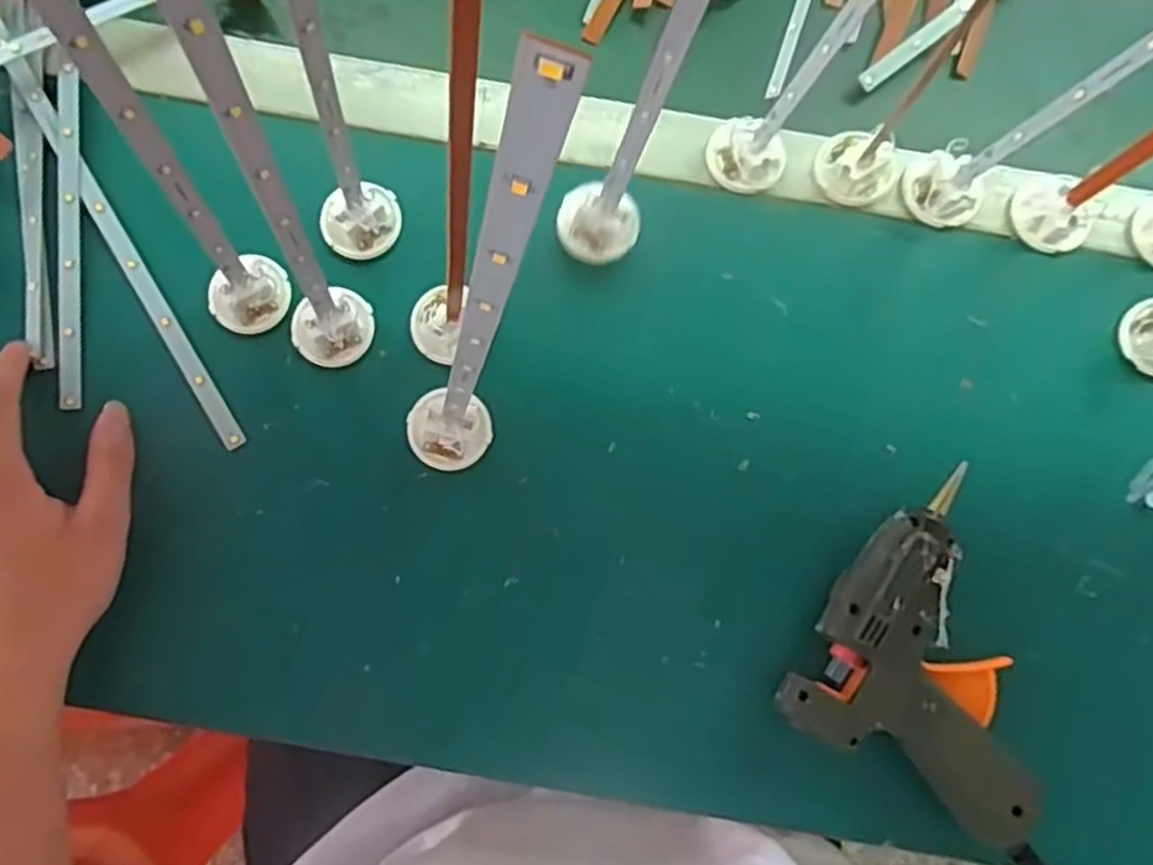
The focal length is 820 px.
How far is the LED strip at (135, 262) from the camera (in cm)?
39.6
